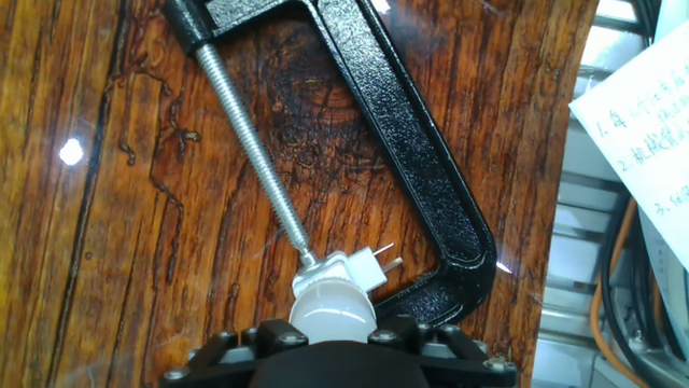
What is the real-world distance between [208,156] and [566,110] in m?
0.271

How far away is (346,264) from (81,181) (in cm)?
20.7

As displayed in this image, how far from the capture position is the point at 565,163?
1.206 ft

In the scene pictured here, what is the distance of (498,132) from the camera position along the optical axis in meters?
0.366

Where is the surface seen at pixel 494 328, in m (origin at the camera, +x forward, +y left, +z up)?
(0.370, -0.112, -0.105)

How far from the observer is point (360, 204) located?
0.367m

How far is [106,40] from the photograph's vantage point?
14.24 inches

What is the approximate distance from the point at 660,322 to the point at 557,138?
0.148m

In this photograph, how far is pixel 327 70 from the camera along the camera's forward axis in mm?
363

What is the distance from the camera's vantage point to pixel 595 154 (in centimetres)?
36.8

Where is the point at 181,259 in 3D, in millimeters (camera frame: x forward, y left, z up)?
(367, 125, -52)

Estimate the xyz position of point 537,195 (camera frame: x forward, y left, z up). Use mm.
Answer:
(368, -143, -5)

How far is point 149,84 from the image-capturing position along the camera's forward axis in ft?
1.191

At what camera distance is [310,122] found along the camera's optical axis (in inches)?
14.33

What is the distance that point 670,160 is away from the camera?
0.933ft

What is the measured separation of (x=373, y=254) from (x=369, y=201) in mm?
41

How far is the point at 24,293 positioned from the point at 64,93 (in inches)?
6.02

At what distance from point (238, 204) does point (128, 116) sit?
104mm
